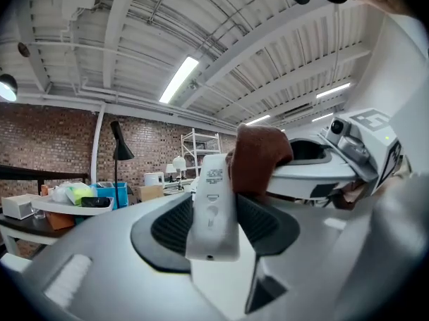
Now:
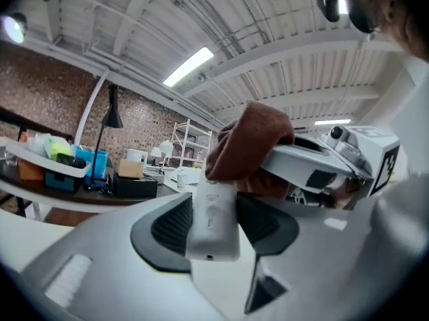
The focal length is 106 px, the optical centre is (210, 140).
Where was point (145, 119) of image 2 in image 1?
[152, 139]
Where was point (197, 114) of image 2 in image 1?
[200, 121]
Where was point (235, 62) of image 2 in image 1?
[221, 61]
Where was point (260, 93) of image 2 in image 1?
[254, 83]
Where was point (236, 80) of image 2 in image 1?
[228, 78]
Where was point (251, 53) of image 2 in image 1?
[234, 48]
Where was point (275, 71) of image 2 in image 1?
[262, 58]
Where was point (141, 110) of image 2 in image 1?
[146, 132]
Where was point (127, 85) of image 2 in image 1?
[126, 113]
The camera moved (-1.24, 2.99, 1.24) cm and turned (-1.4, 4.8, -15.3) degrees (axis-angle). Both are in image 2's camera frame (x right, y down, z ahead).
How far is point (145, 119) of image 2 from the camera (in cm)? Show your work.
Same point in image 1: (152, 139)
Lens distortion: too large to triangulate
Depth ≈ 236.7 cm
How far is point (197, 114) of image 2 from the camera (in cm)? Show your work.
Same point in image 1: (200, 121)
Lens distortion: small
Corrected for the turn = (200, 121) rotated by (1.4, -4.8, 15.3) degrees = (197, 115)
Disparity in y = 115 - 114 = 1 px, too small to triangulate
Depth ≈ 364.4 cm
